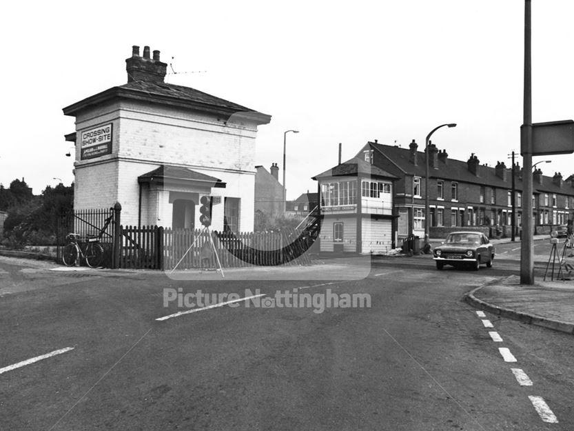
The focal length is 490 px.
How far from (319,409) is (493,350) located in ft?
11.3

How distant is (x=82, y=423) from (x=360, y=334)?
441 cm

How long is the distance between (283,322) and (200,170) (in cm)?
1498

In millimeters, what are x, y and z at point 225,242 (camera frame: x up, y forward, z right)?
(-1047, 19192, -2398)

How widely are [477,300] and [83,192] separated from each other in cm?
1742

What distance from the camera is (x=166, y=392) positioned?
4559 mm

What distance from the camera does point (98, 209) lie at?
2045 centimetres

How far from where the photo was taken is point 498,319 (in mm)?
9126

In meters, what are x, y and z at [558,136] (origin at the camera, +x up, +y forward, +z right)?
(2.10, 13.35, 7.17)

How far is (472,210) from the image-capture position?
197 ft

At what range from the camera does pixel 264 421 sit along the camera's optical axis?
3938 millimetres

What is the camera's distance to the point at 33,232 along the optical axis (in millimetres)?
29934

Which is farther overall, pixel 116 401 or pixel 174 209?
pixel 174 209

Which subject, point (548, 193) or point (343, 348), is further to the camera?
point (548, 193)

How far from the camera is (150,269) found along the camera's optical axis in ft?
55.7

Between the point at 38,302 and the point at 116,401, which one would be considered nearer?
the point at 116,401

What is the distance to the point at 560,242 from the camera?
5526cm

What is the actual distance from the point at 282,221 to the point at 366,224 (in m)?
8.59

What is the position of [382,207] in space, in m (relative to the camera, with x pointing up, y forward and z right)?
(0.76, 45.60, 8.75)

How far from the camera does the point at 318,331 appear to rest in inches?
294

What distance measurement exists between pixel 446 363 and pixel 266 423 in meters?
2.88

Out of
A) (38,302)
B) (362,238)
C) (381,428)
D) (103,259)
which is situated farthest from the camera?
(362,238)

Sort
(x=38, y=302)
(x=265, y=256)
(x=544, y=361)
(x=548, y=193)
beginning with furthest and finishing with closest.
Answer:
(x=548, y=193) → (x=265, y=256) → (x=38, y=302) → (x=544, y=361)
